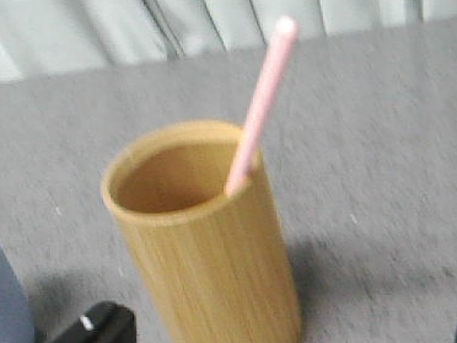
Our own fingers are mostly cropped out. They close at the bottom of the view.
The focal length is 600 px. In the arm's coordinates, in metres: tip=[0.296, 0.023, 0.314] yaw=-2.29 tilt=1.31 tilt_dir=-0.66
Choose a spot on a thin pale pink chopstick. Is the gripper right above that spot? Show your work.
Thin pale pink chopstick: at (261, 102)
Spot straight below the gripper: below the picture
Offset right in the picture ~ -0.017 m
Offset up in the picture ~ 0.144 m
Picture right, in the arm's axes = (cos(yaw), sin(yaw)) = (cos(-2.29), sin(-2.29)) = (-0.659, -0.752)
Picture up, in the arm's axes = (-sin(yaw), cos(yaw)) = (0.752, -0.659)
Move = offset right * picture right + offset up * picture up = -0.017 * (-0.659, -0.752) + 0.144 * (0.752, -0.659) = (0.119, -0.082) m
Target = tip + move = (0.296, 0.023) + (0.119, -0.082) = (0.415, -0.059) m
Distance to move = sqrt(0.119**2 + (-0.082)**2) = 0.145 m
Lined up (within 0.02 m)? 0.145 >= 0.02, so no
